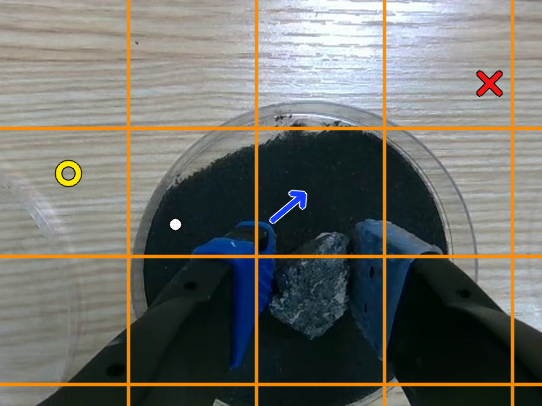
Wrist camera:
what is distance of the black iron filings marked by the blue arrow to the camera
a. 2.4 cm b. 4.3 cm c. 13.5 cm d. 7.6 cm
c

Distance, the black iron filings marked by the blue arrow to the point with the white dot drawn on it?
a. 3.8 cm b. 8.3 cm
a

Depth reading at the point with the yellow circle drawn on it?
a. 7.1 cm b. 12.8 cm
b

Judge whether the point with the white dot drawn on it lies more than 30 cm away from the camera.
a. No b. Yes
a

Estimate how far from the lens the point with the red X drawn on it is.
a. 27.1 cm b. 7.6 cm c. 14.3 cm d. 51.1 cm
c

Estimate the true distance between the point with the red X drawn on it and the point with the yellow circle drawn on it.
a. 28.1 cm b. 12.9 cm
b

